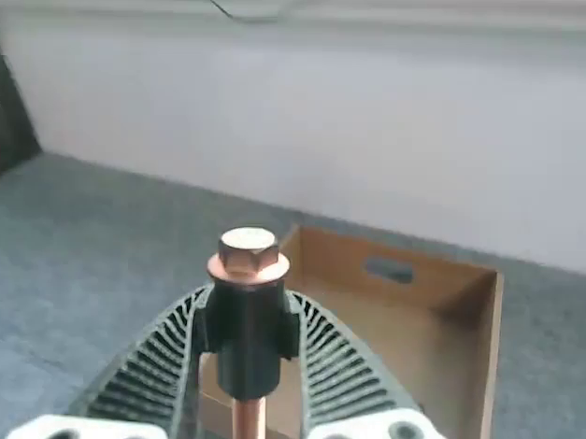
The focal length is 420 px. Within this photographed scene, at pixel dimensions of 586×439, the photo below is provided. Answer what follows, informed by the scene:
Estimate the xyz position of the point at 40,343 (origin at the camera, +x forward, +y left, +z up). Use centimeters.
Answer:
(40.8, 24.3, -11.9)

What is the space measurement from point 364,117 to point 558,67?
0.568 feet

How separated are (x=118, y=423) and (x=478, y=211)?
44.2 cm

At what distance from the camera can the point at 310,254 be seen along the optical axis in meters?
0.439

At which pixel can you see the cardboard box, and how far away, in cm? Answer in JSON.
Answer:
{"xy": [465, 304], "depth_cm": 38.7}

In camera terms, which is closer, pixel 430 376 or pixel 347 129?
pixel 430 376

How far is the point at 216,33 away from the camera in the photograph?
46.7cm

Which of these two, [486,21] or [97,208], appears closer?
[486,21]

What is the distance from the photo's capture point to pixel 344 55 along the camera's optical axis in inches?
16.49

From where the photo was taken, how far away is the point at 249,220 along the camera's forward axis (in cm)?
55.0

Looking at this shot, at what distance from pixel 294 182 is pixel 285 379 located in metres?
0.254

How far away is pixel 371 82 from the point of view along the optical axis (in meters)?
0.422

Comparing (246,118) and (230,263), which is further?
(246,118)

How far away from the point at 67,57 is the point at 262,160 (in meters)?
0.322

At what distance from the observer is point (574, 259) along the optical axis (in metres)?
0.433

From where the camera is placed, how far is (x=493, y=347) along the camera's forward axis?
28.8 cm

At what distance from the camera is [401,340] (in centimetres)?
38.5

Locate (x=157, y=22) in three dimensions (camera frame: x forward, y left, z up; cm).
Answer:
(49.4, 15.9, 23.1)
